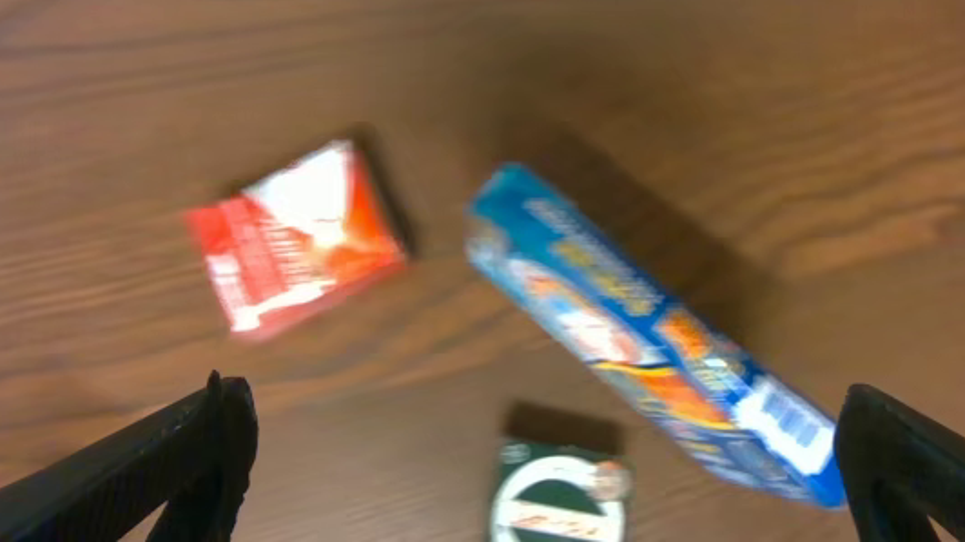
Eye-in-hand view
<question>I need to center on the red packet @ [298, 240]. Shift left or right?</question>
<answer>Left.</answer>
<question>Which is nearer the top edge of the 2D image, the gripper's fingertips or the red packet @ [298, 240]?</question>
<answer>The red packet @ [298, 240] is nearer the top of the 2D image than the gripper's fingertips.</answer>
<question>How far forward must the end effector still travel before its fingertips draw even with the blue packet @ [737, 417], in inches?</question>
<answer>3.5 inches.</answer>
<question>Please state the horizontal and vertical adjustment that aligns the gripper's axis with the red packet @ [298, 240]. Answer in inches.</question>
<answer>Move 4.7 inches left and 2.3 inches down.</answer>
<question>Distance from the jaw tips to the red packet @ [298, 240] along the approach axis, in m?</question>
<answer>It's 0.178 meters.</answer>
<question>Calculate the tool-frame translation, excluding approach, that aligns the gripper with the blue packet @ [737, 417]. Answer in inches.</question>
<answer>Go 2.7 inches right and 3.2 inches down.</answer>
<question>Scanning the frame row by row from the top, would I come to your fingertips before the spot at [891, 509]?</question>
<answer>Yes.</answer>
